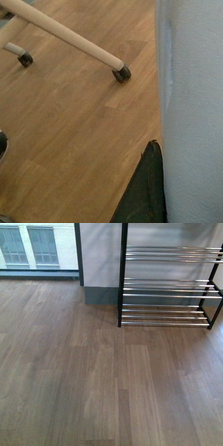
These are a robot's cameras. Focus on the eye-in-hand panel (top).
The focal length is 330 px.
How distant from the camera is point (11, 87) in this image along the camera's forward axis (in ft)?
4.145

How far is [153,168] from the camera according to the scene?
0.074 meters

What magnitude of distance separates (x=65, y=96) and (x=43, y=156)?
0.751 ft

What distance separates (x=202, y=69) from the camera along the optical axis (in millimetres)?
67

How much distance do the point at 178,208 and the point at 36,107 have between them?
41.67 inches

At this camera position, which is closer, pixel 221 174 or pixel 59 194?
pixel 221 174

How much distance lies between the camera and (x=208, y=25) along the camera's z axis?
0.215 feet

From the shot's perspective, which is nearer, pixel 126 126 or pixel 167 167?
pixel 167 167

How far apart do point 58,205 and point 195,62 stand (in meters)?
0.755

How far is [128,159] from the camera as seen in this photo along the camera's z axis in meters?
0.773

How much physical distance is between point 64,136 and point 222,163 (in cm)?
88.3

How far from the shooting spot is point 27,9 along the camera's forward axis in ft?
2.329

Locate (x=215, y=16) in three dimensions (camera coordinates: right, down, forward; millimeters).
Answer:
(21, -19, 64)

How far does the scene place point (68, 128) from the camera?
0.947 m

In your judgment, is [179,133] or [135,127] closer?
[179,133]

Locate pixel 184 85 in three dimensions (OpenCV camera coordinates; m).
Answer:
(0.016, -0.006, 0.072)

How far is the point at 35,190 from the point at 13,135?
25.5 cm

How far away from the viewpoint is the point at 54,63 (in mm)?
1261

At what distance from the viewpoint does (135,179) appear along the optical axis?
73 mm

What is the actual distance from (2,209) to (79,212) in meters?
0.227

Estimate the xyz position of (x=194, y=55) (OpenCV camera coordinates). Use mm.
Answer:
(18, -12, 68)
